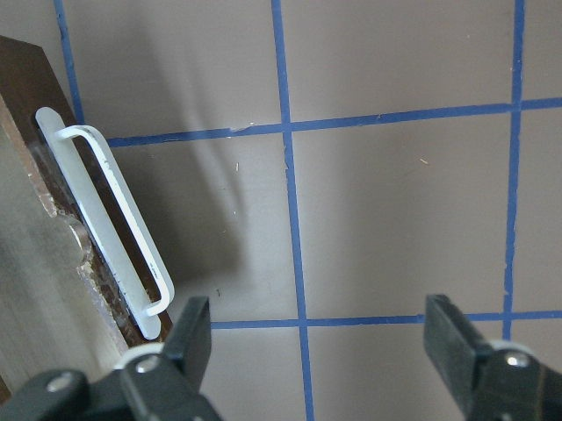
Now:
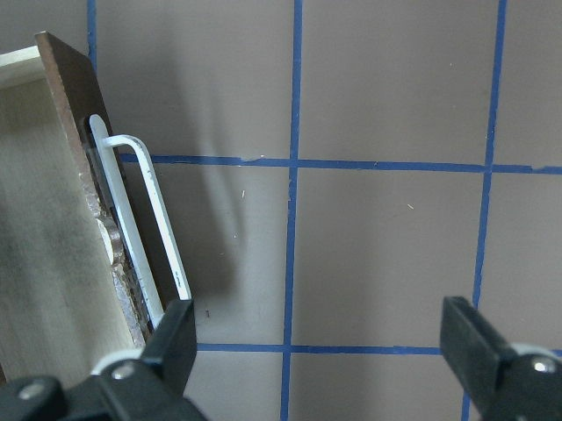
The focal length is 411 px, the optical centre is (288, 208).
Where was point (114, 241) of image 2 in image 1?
[82, 238]
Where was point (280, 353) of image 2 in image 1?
[296, 328]
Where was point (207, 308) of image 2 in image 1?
[217, 287]
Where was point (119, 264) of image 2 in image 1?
[87, 262]
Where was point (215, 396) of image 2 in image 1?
[237, 372]
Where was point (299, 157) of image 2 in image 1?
[292, 120]
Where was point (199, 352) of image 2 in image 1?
[215, 330]
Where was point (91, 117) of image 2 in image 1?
[39, 111]
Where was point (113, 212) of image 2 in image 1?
[76, 208]
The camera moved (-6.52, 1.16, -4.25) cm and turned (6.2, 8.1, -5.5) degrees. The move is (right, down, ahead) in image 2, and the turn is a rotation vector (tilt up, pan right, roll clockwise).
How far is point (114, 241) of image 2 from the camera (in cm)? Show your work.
Match in image 1: (82, 238)
Lens distortion: small
Without the rotation = (82, 238) rotated by (-6.2, -8.1, 5.5) degrees = (-4, 263)
Disparity in x = -4 - 114 = -118 px
Pixels from centre = -4 - 288 = -292 px
Depth = (focal length · move right - pixels from centre · move ahead) / disparity = (411 · (-6.52) - (-292) · (-4.25)) / (-118) = (-2679.72 - 1241) / (-118) = -3920.72 / (-118) = 33.2 cm
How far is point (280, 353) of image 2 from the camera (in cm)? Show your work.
Match in image 1: (296, 328)
Lens distortion: small
Without the rotation = (296, 328) rotated by (-6.2, -8.1, 5.5) degrees = (222, 377)
Disparity in x = 222 - 280 = -58 px
Pixels from centre = 222 - 288 = -66 px
Depth = (focal length · move right - pixels from centre · move ahead) / disparity = (411 · (-6.52) - (-66) · (-4.25)) / (-58) = (-2679.72 - 280.5) / (-58) = -2960.22 / (-58) = 51.0 cm
